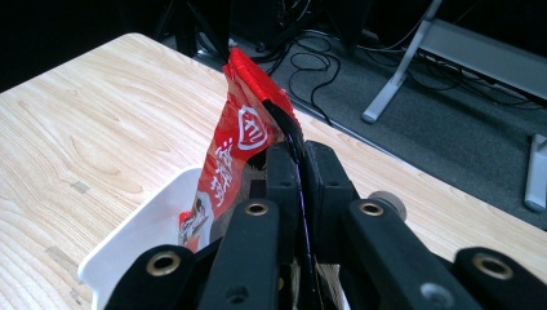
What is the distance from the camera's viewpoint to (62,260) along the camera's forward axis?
0.28 m

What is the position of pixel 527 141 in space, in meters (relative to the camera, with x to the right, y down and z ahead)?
(1.274, -0.066, 1.396)

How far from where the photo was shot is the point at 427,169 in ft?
4.01

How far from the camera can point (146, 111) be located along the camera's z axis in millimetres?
415

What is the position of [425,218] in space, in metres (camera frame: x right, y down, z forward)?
(0.186, 0.079, 0.342)

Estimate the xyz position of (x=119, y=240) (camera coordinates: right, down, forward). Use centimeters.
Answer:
(-11.7, 6.6, 21.2)

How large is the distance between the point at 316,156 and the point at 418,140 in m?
1.41

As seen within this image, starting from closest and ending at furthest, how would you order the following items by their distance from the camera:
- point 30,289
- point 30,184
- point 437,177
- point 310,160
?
point 310,160 < point 30,289 < point 30,184 < point 437,177

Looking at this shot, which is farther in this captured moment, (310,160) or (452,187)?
(452,187)

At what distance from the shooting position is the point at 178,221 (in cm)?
27.1

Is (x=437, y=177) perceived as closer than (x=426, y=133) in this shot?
Yes

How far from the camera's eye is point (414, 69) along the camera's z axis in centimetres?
169.1

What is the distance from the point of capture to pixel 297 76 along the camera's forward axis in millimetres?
1533

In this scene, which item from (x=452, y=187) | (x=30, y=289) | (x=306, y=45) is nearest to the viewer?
(x=30, y=289)

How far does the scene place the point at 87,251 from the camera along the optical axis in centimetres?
28.6

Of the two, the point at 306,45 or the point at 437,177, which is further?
the point at 306,45

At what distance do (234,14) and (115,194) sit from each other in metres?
1.47

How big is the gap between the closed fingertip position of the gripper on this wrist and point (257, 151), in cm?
2.3

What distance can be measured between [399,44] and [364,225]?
6.148 ft

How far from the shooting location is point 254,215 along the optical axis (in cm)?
7.0

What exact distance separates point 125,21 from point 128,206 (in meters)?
1.21

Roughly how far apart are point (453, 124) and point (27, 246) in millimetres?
1648

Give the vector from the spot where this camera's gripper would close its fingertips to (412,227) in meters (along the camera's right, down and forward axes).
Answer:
(0.157, 0.081, 0.220)

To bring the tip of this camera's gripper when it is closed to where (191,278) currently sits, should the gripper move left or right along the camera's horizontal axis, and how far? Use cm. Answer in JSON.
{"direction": "left", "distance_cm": 2.5}

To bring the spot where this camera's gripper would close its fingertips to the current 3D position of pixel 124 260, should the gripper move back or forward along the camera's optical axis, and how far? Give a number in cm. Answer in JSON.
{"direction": "forward", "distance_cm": 11.2}

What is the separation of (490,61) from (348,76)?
0.64m

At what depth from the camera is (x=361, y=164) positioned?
0.39m
